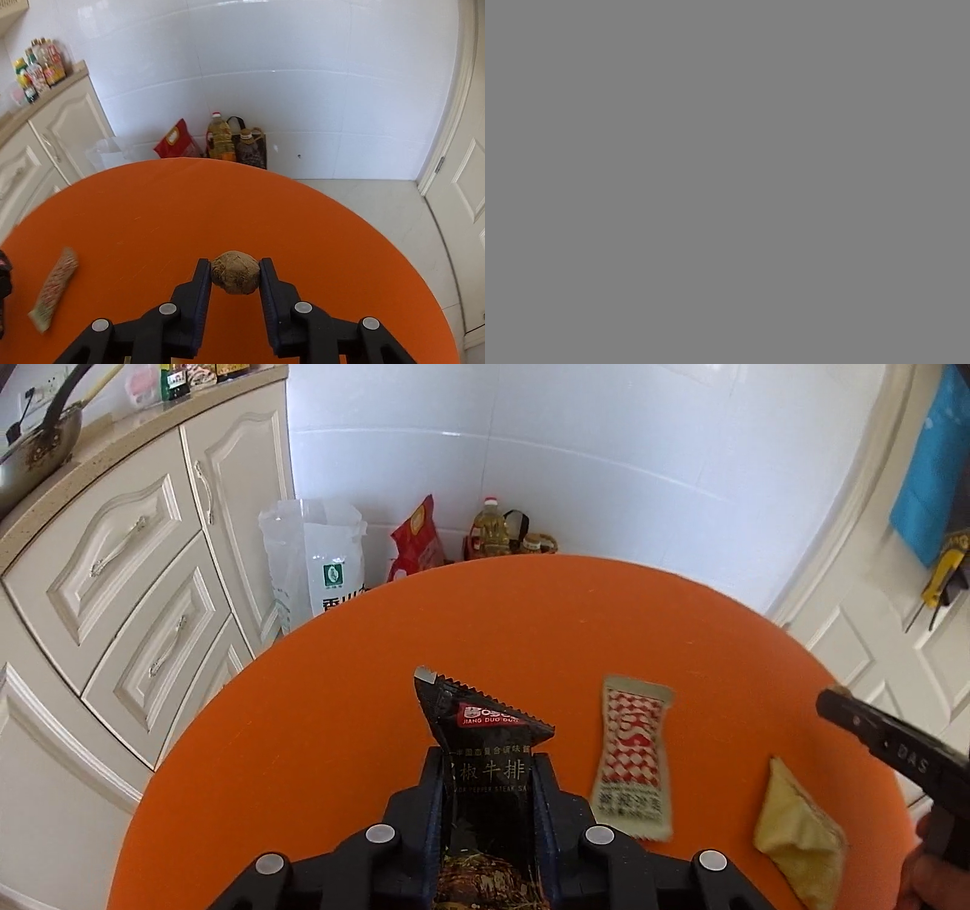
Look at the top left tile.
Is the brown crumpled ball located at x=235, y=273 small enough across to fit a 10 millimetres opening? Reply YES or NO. NO
